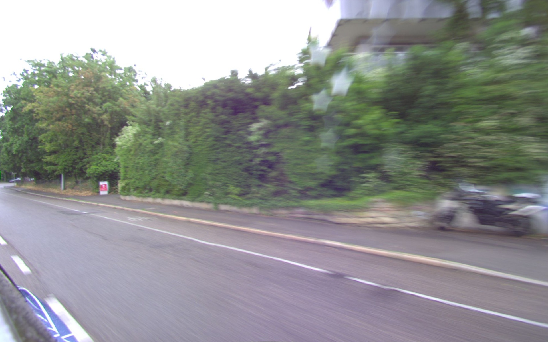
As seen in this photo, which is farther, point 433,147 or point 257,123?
point 257,123

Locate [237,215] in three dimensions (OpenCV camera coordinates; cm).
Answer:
(-125, 172, 1099)

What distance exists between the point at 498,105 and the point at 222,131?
30.6 feet

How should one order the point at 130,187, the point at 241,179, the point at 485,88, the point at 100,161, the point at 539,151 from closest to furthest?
1. the point at 539,151
2. the point at 485,88
3. the point at 241,179
4. the point at 130,187
5. the point at 100,161

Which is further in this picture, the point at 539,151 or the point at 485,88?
the point at 485,88

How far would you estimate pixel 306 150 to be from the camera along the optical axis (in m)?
9.36

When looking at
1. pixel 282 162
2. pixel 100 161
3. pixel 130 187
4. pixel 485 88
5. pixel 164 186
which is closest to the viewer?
pixel 485 88

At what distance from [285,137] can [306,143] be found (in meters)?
0.91

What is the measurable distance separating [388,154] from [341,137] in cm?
150

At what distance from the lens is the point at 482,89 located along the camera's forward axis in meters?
7.95

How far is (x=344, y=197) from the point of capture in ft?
29.0

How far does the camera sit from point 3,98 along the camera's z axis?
3087 centimetres

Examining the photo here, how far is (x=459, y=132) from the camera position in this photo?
773 centimetres

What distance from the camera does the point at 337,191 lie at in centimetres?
911

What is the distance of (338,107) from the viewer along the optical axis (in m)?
8.78

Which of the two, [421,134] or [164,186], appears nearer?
[421,134]

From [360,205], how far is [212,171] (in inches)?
267

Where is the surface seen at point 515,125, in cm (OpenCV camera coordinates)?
(632, -111, 732)

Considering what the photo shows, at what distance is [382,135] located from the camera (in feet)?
27.9

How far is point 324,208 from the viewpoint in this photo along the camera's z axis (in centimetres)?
865

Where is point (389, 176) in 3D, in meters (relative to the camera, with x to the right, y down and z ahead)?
(3.99, 0.21, 9.50)

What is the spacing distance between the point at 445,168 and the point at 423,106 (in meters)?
1.84

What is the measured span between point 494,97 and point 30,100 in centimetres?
3889
